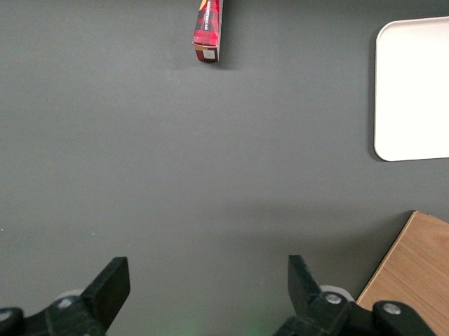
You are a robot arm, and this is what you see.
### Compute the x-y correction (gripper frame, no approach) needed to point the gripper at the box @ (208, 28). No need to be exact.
left 0.02 metres; up 0.23 metres

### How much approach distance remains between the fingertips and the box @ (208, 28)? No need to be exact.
roughly 0.30 metres

